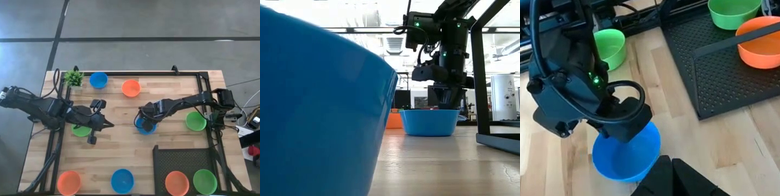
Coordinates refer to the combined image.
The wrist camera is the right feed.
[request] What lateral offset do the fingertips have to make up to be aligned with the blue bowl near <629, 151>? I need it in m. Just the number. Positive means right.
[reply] -0.053
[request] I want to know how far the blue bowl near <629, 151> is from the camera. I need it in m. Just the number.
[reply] 0.423
